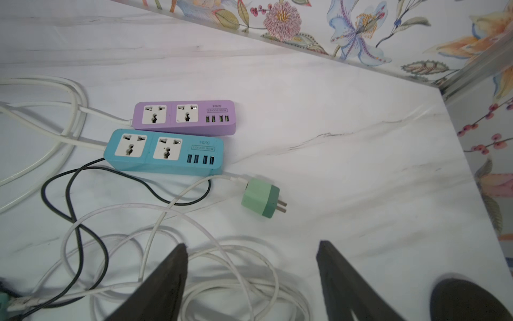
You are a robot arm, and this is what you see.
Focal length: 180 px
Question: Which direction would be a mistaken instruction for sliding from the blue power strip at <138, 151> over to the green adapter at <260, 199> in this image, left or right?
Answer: left

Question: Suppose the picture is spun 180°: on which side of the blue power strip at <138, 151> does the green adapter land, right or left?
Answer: left

